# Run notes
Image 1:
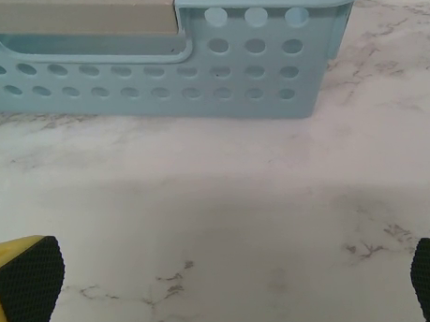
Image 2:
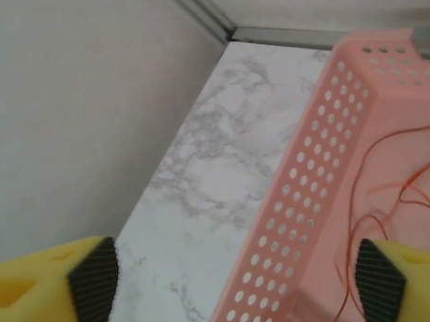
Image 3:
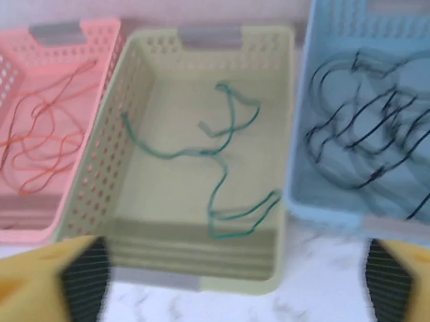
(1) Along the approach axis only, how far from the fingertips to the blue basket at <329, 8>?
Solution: Looking down the gripper's axis, the fingertips are behind the blue basket at <329, 8> by 0.42 metres.
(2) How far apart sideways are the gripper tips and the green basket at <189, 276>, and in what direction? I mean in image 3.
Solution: To be in line with the green basket at <189, 276>, the fingertips should slide 0.04 metres to the left.
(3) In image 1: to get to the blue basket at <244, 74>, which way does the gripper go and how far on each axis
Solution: The arm brings its fingertips to the blue basket at <244, 74> by translating the gripper 0.00 metres to the right, 0.02 metres up and 0.08 metres forward.
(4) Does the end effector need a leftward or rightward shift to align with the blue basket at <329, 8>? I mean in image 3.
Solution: To line up with the blue basket at <329, 8>, the gripper must shift right.
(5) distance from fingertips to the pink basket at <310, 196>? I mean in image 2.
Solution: Measured at the fingertips, my distance to the pink basket at <310, 196> is 0.24 metres.
